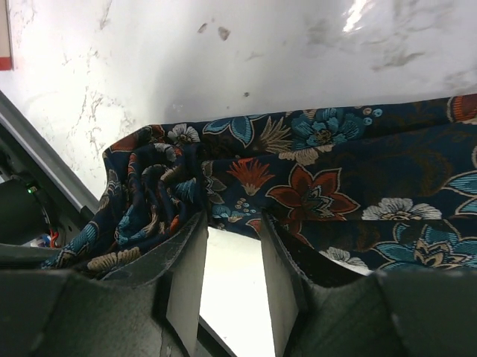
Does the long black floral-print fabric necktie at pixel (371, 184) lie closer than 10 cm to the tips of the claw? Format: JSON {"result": true}
